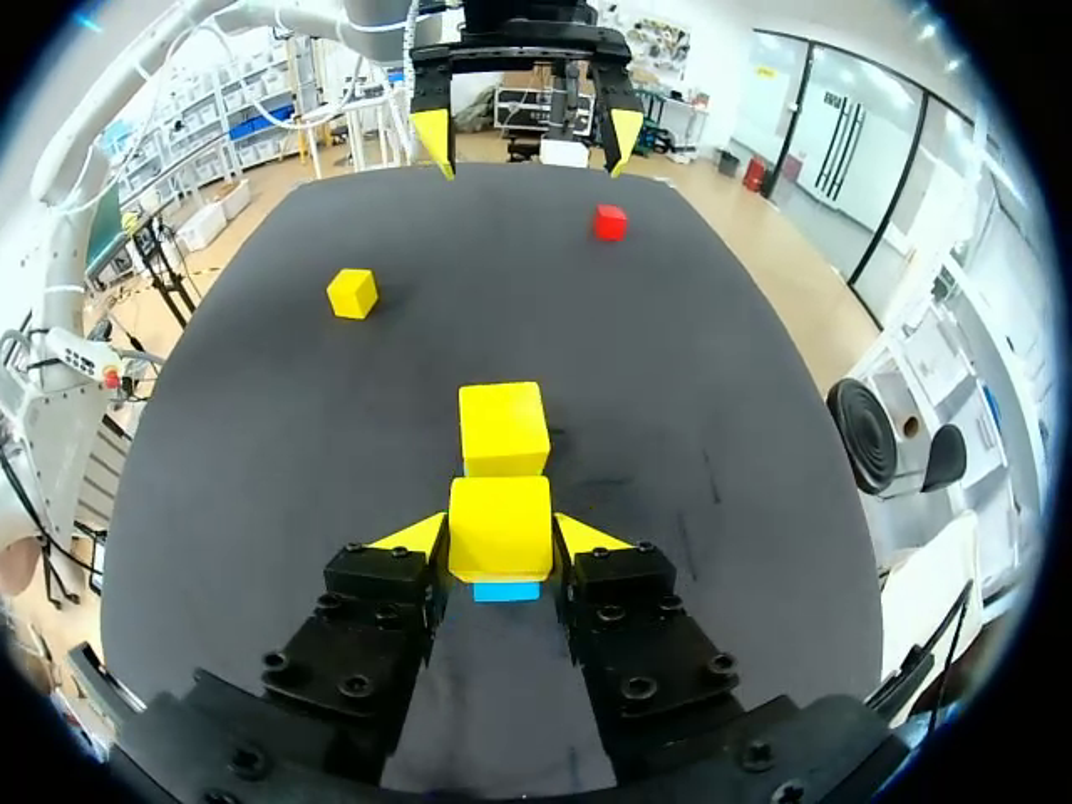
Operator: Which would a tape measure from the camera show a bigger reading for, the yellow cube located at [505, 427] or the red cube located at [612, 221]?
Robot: the red cube
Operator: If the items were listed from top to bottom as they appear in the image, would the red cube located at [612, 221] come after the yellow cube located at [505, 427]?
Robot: no
